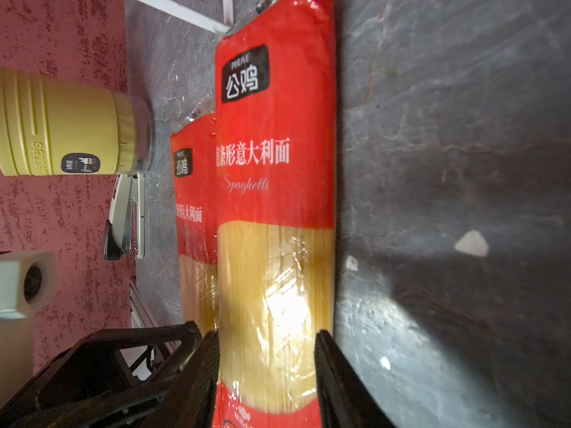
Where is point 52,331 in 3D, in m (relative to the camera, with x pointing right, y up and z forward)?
(-0.458, -0.216, 0.438)

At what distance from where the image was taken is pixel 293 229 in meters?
0.125

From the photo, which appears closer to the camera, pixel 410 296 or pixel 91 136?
pixel 410 296

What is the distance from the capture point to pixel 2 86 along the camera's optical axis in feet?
0.697

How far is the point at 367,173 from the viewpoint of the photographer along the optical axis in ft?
0.381

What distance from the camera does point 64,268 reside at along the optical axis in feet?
1.421

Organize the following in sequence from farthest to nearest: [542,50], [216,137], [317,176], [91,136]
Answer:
[91,136] > [216,137] > [317,176] > [542,50]

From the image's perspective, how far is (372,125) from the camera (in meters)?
0.112

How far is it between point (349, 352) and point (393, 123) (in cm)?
10.8

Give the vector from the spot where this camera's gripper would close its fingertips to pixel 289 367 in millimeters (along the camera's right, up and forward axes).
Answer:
(12, -32, 42)

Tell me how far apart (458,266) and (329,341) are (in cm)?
5.3

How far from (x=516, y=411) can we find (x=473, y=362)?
0.015 m

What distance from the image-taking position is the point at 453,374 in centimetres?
9.9

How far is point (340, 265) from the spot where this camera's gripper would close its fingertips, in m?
0.058

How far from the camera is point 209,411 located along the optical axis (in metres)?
0.083

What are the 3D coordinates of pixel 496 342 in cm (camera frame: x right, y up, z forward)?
(7.1, -4.0, 8.9)

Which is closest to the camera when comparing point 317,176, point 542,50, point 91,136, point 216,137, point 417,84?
point 542,50

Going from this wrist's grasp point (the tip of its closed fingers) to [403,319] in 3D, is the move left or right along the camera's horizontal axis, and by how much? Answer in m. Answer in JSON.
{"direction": "right", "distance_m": 0.060}

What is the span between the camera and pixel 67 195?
1.366 feet

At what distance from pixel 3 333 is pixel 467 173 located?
226 millimetres

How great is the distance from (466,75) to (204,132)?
0.493 ft

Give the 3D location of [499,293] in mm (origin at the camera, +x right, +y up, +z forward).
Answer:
(70, -24, 87)

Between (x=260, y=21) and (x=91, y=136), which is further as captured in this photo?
(x=91, y=136)

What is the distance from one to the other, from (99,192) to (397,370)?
55.4 centimetres

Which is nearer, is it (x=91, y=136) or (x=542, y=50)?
(x=542, y=50)

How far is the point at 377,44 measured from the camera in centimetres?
10.7

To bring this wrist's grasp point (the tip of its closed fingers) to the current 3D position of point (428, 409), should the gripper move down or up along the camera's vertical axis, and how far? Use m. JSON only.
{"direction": "down", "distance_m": 0.027}
